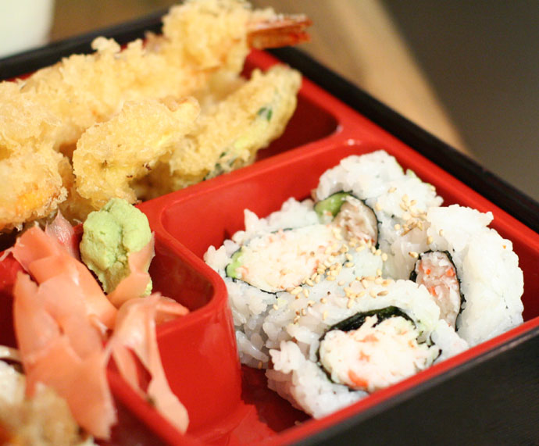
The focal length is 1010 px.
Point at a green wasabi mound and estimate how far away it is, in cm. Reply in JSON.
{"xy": [113, 241], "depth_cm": 35.3}
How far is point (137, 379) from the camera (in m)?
0.318
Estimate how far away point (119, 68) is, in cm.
43.1
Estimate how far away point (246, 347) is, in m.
0.377
